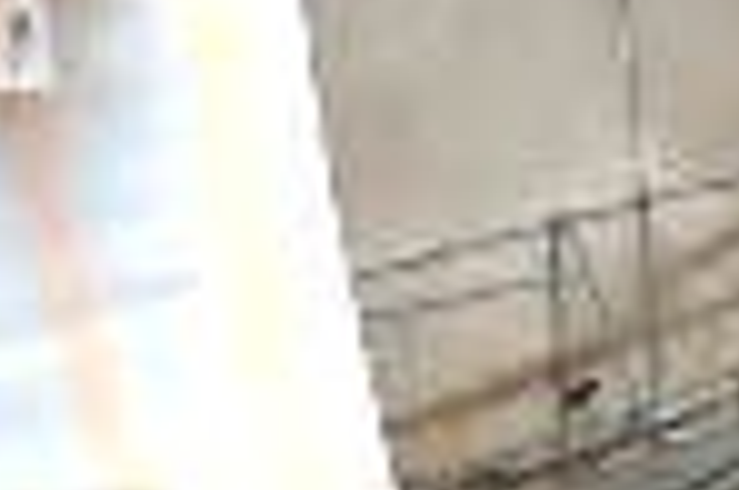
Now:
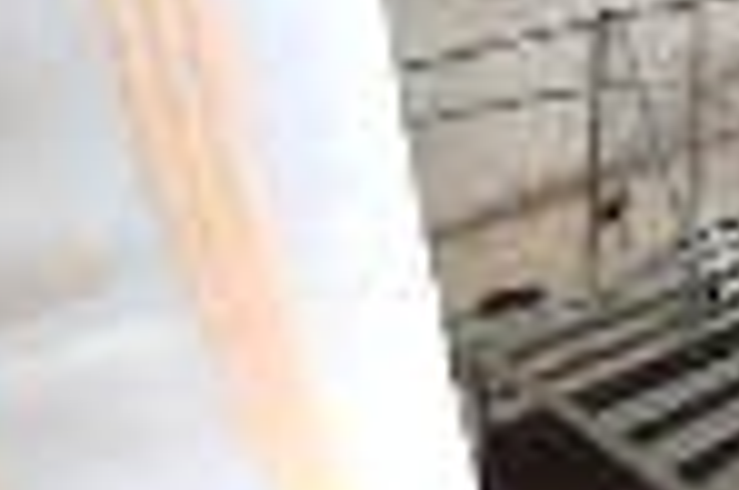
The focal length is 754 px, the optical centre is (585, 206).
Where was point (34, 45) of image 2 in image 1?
[180, 168]
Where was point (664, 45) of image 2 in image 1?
[616, 240]
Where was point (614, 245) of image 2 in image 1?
[583, 423]
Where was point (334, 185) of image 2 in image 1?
[310, 245]
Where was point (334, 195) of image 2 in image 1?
[309, 251]
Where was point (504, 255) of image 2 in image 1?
[483, 436]
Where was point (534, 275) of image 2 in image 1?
[510, 446]
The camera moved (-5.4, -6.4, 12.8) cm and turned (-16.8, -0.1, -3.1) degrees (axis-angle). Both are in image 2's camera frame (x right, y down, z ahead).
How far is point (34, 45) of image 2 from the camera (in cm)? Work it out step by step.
Match in image 1: (180, 168)
Lens distortion: too large to triangulate
Estimated depth ~ 9.1 cm
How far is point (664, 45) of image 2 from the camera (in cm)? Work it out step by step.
Match in image 1: (616, 240)
Lens distortion: small
Corrected for the turn = (616, 240) rotated by (16.8, 0.1, 3.1) degrees = (622, 17)
Parallax in x = 622 - 664 = -42 px
Pixels from centre = 622 - 585 = 37 px
Depth = (focal length * move right - pixels from centre * move ahead) / parallax = (754 * (-5.4) - 37 * 12.8) / (-42) = (-4071.6 - 473.6) / (-42) = -4545.2 / (-42) = 108.2 cm
